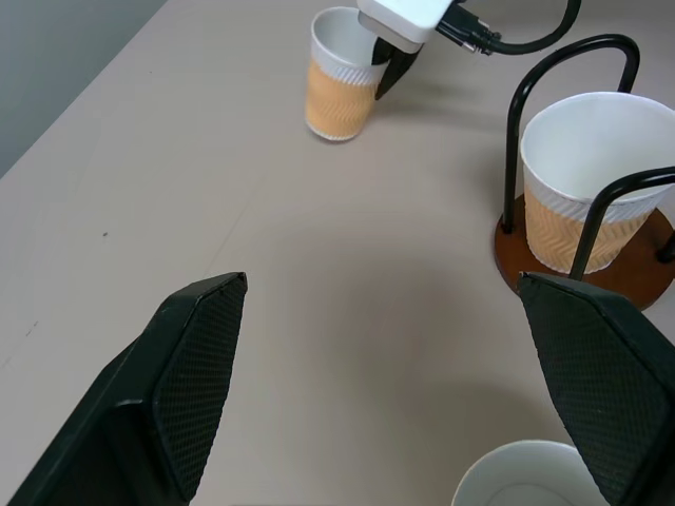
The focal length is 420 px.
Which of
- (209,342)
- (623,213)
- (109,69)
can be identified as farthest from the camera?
(109,69)

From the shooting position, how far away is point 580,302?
77 mm

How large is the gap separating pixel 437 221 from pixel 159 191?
0.281 metres

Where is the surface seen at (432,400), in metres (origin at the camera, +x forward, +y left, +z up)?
(0.261, -0.060, -0.092)

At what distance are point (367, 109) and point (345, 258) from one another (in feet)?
0.433

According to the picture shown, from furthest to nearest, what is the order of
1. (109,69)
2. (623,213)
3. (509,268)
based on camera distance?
(109,69) → (509,268) → (623,213)

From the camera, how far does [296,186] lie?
1.280ft

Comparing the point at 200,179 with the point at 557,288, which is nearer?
the point at 557,288

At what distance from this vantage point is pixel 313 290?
0.327 m

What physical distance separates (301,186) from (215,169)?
3.96 inches

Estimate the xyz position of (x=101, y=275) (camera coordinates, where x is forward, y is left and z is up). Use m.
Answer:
(0.377, 0.216, -0.019)

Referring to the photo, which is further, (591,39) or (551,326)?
(591,39)

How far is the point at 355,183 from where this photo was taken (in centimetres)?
36.9

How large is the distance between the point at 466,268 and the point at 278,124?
0.252m

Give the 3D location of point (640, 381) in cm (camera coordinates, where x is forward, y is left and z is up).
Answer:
(6.2, -4.6, -1.9)

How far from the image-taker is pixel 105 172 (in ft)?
1.507

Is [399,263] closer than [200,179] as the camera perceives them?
Yes

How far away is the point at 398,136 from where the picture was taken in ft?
1.249

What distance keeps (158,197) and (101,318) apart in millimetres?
135

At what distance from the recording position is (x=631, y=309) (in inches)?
2.84

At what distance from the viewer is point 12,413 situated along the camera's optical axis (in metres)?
0.320

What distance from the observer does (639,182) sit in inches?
6.68
